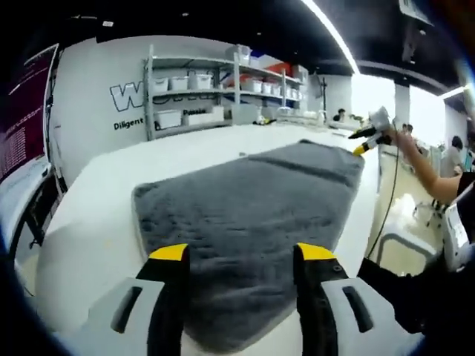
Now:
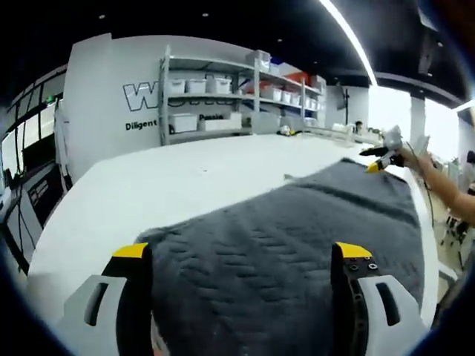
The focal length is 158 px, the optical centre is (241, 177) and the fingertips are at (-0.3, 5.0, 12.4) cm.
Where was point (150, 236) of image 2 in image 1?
[141, 187]
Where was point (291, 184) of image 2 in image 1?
[243, 158]
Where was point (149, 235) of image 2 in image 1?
[140, 187]
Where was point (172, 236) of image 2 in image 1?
[154, 187]
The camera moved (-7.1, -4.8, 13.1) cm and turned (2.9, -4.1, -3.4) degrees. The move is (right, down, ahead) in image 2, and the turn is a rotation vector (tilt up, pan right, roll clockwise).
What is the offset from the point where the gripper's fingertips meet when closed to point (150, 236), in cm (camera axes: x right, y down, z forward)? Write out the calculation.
Same point in image 1: (141, 187)
Lens distortion: too large to triangulate
Depth by eye ≈ 16.4 cm
Right of the camera ≈ -11.4 cm
Down from the camera ≈ 7.4 cm
Offset = (right, down, depth) − fingertips = (-11.4, 7.4, 16.4) − (-0.3, 5.0, 12.4) = (-11.1, 2.4, 4.0) cm
Between the fingers? no
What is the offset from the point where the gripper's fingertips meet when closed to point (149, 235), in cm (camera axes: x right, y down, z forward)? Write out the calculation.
Same point in image 1: (140, 187)
Lens distortion: too large to triangulate
Depth by eye ≈ 16.4 cm
Right of the camera ≈ -11.5 cm
Down from the camera ≈ 7.3 cm
Offset = (right, down, depth) − fingertips = (-11.5, 7.3, 16.4) − (-0.3, 5.0, 12.4) = (-11.2, 2.3, 4.0) cm
Between the fingers? no
